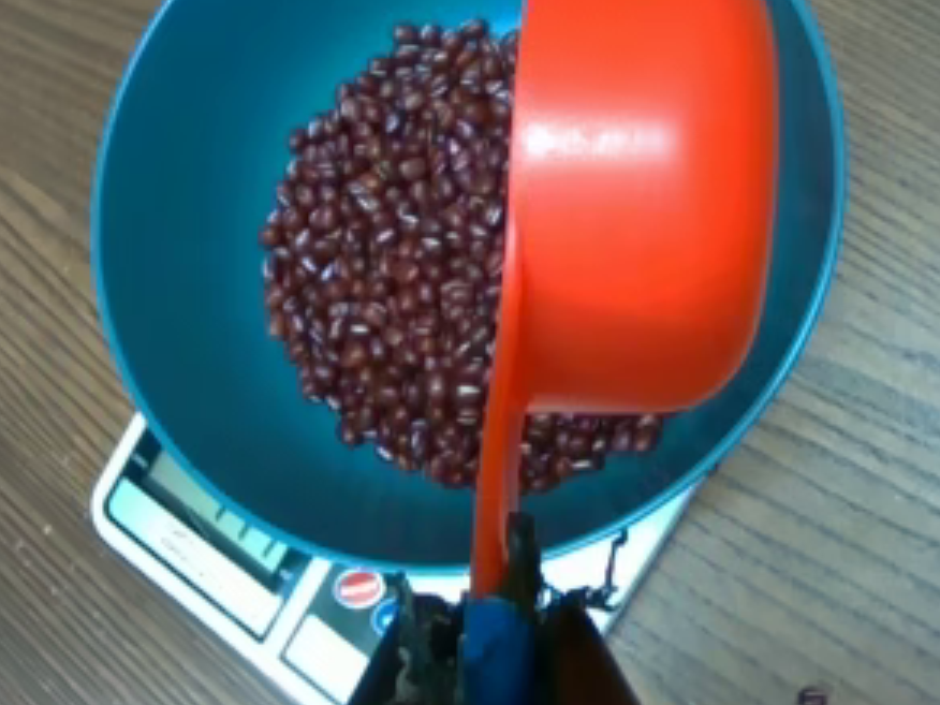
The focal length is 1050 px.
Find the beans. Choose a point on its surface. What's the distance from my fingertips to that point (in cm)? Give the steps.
Where the fingertips would meet: pixel (523, 656), depth ≈ 9.5 cm
Beans: pixel (375, 278), depth ≈ 27.5 cm
Forward = object depth − fingertip depth = 27.5 − 9.5 = 18.0 cm
Right of the fingertips ≈ -3.9 cm
Down from the fingertips ≈ -3.3 cm
Distance = √(forward² + right² + down²) = √(18.0² + (-3.9)² + (-3.3)²) = 18.7 cm
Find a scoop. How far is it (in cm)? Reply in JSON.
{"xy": [629, 181], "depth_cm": 9.4}
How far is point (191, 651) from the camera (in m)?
0.32
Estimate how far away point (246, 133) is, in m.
0.28
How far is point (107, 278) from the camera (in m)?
0.24
